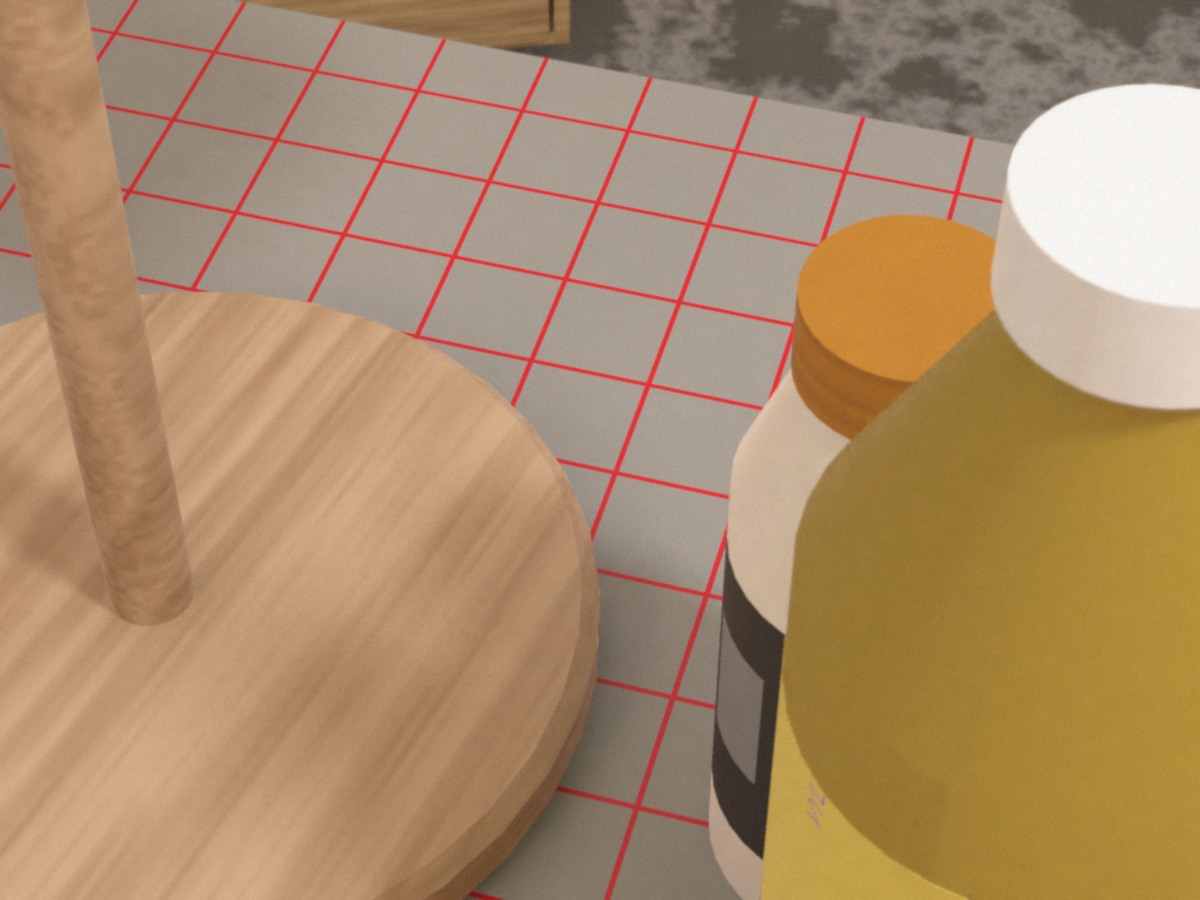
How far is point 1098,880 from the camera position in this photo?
0.840 feet

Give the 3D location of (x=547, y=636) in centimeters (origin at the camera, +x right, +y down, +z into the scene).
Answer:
(-0.9, 3.0, 40.9)

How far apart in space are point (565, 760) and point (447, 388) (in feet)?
0.256

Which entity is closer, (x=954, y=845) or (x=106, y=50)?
(x=954, y=845)

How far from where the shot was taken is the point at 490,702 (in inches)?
15.75

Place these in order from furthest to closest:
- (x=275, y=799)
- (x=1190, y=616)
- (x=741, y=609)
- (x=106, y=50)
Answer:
(x=106, y=50) → (x=275, y=799) → (x=741, y=609) → (x=1190, y=616)

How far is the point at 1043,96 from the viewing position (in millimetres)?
1825

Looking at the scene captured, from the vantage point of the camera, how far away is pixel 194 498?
429mm

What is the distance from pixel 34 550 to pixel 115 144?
0.394ft

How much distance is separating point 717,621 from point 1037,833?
0.179m

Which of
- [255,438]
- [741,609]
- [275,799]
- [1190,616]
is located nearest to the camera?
[1190,616]

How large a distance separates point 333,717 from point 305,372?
0.077m

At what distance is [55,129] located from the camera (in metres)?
0.331

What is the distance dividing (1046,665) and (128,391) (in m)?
0.173

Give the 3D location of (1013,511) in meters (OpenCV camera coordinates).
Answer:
(0.040, 0.006, 0.241)

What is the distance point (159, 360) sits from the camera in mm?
451

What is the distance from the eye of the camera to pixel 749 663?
0.351 m

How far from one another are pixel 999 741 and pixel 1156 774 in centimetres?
1.6

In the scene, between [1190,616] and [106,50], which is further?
[106,50]

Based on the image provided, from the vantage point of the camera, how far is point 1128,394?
0.743 ft

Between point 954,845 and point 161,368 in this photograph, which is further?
point 161,368

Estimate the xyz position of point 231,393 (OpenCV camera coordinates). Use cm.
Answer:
(-6.6, -1.0, 44.5)

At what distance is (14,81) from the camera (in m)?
0.326
